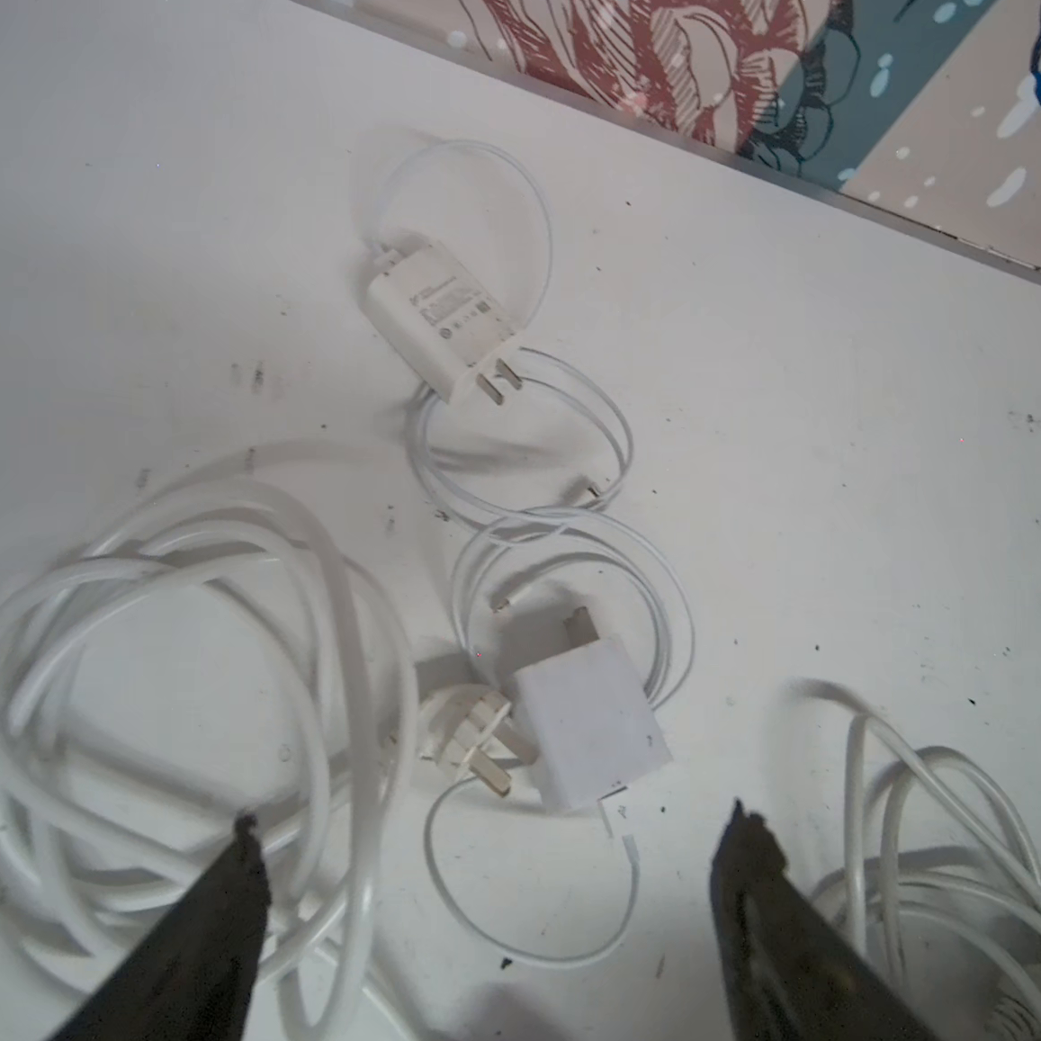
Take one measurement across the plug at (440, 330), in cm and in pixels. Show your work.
True size: about 4.7 cm
Edge pixels: (406, 362), (485, 289)
Size in the image = sqrt((485 - 406)^2 + (362 - 289)^2) = 108 px
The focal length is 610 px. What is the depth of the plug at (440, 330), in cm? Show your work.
Depth = focal length * true size / size in the image = 610 * 4.7 / 108 = 26.5 cm
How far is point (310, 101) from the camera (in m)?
0.315
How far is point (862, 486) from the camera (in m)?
0.349
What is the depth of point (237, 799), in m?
0.216
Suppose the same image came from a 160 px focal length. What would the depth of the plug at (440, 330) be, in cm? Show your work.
Depth = focal length * true size / size in the image = 160 * 4.7 / 108 = 7.0 cm
